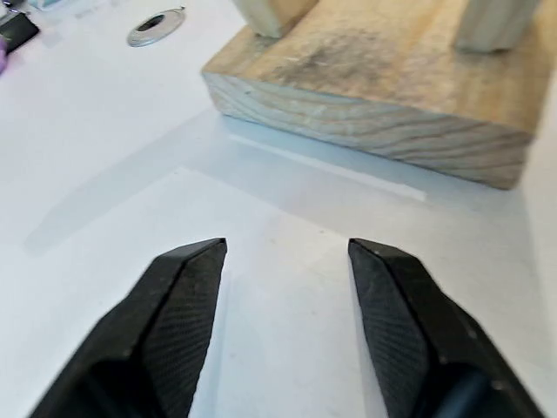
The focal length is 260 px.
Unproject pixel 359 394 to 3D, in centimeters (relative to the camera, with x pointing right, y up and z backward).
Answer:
(2.3, -5.1, -7.9)

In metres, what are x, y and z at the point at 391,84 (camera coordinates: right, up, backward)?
(0.043, 0.056, -0.104)

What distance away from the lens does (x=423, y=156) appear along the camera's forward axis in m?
0.109

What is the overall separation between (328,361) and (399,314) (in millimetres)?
37

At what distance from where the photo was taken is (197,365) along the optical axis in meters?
0.074

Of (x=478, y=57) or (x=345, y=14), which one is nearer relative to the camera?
(x=478, y=57)

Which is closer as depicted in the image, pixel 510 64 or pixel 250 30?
pixel 510 64

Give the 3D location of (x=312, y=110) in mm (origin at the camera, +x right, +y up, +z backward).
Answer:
(14, 55, -124)

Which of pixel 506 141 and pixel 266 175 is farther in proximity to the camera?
pixel 266 175

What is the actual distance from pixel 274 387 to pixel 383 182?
0.091 meters

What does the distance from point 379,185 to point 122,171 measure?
14.8 centimetres

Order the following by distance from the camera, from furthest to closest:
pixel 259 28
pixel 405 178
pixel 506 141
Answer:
1. pixel 259 28
2. pixel 405 178
3. pixel 506 141

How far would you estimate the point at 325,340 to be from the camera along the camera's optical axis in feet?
0.296

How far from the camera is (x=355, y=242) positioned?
9.7 centimetres

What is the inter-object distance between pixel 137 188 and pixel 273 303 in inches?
4.20

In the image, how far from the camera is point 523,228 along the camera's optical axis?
0.092 meters

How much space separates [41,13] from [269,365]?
690 millimetres

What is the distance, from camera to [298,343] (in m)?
0.091

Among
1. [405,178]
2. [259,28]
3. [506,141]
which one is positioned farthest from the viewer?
[259,28]

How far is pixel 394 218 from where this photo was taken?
0.107m

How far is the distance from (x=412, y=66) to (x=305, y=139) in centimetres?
5.6

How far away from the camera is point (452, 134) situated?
3.76 inches

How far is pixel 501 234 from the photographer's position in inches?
3.67
